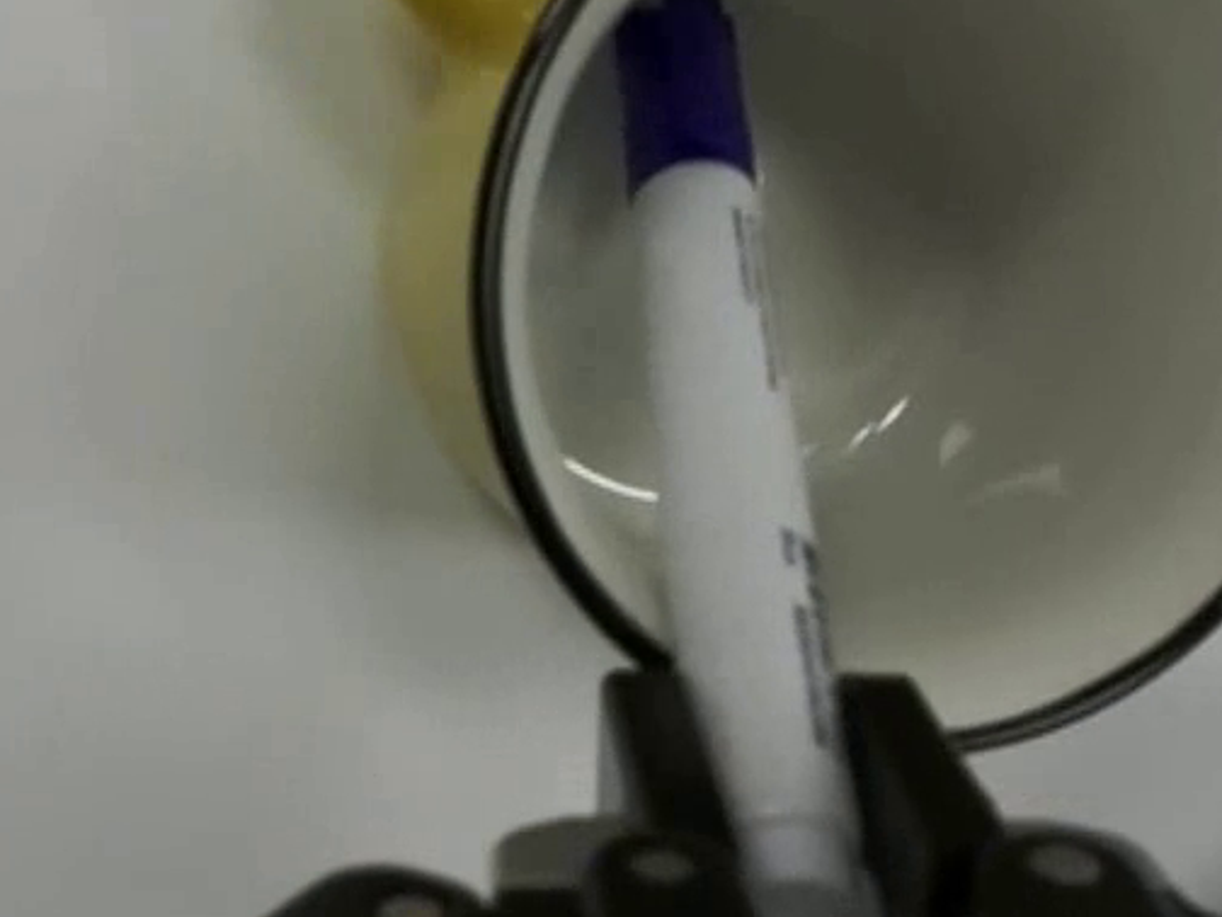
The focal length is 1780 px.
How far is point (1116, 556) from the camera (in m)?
0.203
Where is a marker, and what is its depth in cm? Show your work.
Position in the image: (733, 457)
Endpoints: (661, 468), (797, 448)
Apparent size = sqrt((797 - 661)**2 + (468 - 448)**2) = 137 px
Physical size ~ 1.3 cm
Depth = focal length * physical size / apparent size = 1780 * 1.3 / 137 = 16.9 cm
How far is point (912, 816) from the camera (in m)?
0.140
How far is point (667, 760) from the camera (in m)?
0.149
